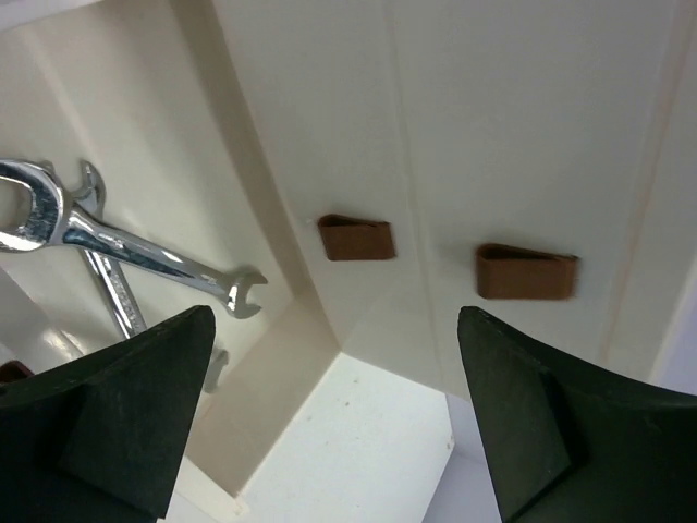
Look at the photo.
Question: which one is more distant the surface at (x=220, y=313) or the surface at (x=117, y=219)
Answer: The surface at (x=220, y=313) is deeper.

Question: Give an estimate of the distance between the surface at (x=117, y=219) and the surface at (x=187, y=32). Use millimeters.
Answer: Straight line: 106 mm.

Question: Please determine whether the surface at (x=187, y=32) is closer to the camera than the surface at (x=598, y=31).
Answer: No.

